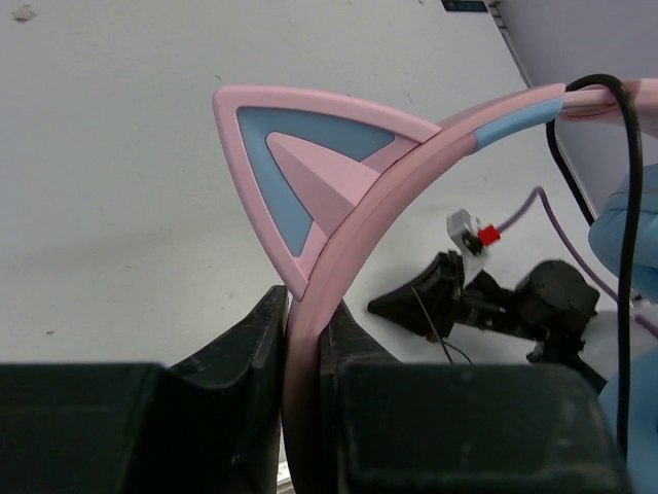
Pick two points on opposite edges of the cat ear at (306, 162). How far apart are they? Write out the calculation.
Physical size ≈ 4.1 cm
Edge pixels: (219, 90), (357, 204)
Apparent size = √((357 − 219)² + (204 − 90)²) = 179 px
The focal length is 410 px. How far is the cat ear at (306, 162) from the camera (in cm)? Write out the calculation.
Depth = focal length × physical size / apparent size = 410 × 4.1 / 179 = 9.4 cm
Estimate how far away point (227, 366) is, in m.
0.077
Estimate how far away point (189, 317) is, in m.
0.484
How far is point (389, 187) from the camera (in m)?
0.097
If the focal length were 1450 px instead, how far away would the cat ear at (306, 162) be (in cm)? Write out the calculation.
Depth = focal length × physical size / apparent size = 1450 × 4.1 / 179 = 33.2 cm
